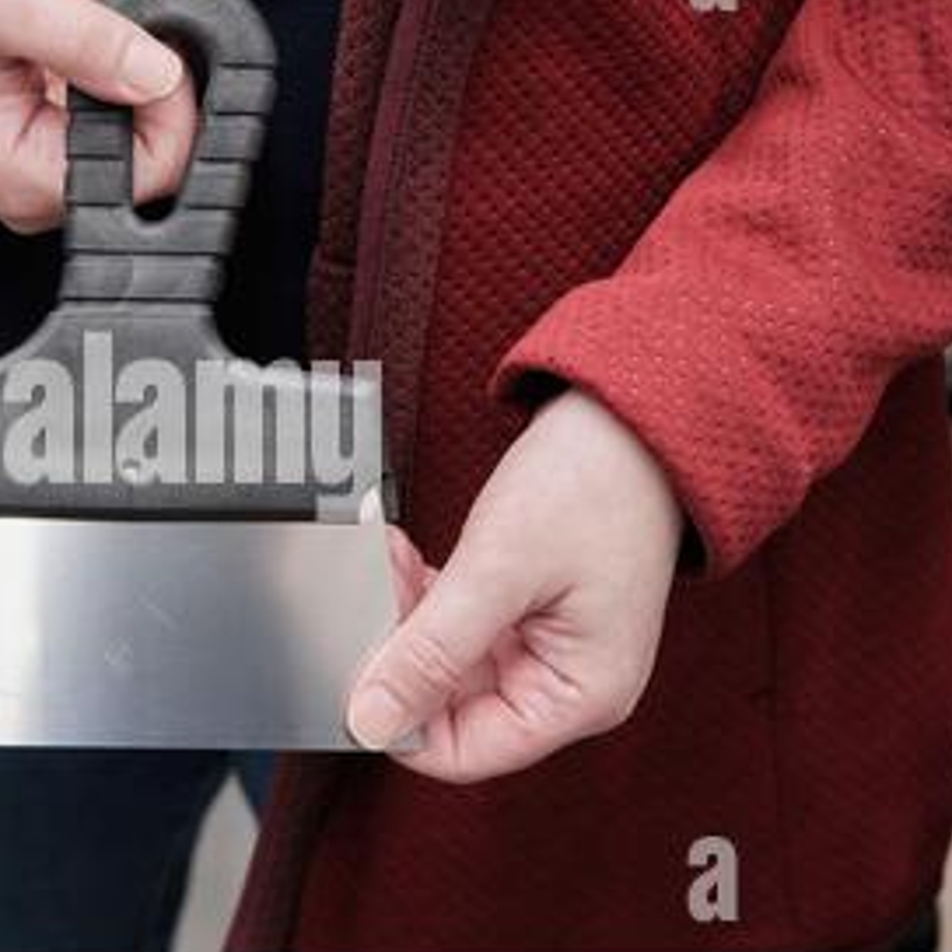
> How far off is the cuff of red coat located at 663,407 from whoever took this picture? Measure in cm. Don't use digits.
sixty-eight centimetres
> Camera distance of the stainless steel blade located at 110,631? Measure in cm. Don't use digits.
seventy centimetres
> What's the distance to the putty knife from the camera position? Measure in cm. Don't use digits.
seventy-one centimetres
